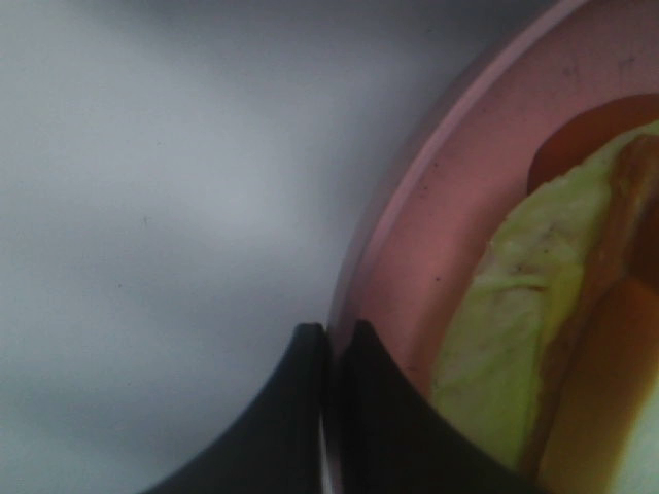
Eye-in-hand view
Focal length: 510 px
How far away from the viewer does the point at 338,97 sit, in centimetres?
about 21.5 cm
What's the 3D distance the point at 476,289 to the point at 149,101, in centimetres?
about 13.8 cm
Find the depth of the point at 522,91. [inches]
about 4.7 in
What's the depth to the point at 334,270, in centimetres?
about 23.1 cm
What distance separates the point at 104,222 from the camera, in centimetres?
about 19.9 cm
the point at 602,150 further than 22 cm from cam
no
